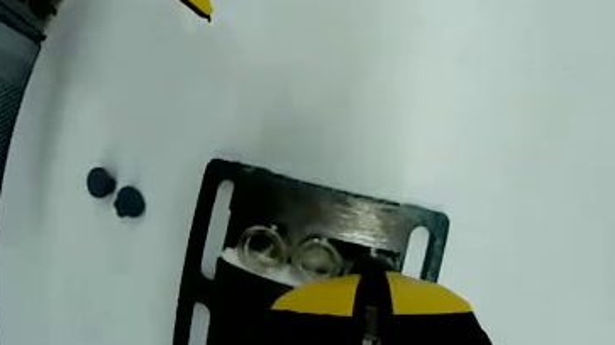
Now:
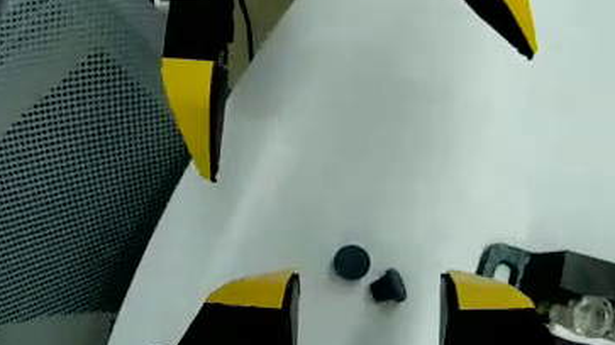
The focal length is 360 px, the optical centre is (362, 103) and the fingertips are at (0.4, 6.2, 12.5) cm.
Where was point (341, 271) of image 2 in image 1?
[92, 191]
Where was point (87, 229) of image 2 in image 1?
out of view
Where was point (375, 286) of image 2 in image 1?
[117, 203]
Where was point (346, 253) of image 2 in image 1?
[94, 175]
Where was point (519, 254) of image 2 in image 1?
[237, 169]
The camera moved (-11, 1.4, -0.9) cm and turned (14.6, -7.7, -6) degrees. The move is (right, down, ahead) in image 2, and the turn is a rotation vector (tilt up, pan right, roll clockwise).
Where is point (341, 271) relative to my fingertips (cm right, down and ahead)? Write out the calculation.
Same point in image 1: (92, 191)
Lens distortion: too large to triangulate
Depth ≈ 16.2 cm
Right of the camera ≈ -1.0 cm
Down from the camera ≈ 8.2 cm
From the fingertips = (right, down, depth) - fingertips = (-1.0, 8.2, 16.2) - (0.4, 6.2, 12.5) = (-1.4, 2.0, 3.7) cm
Would the fingertips close on that exact spot? no
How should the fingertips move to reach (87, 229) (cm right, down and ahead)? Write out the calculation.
Same point in image 1: out of view, so can't triangulate
Depth ≈ 16.7 cm
Right of the camera ≈ -17.3 cm
Down from the camera ≈ 7.9 cm
From the fingertips = (right, down, depth) - fingertips = (-17.3, 7.9, 16.7) - (0.4, 6.2, 12.5) = (-17.7, 1.7, 4.2) cm
Would the fingertips close on that exact spot? no
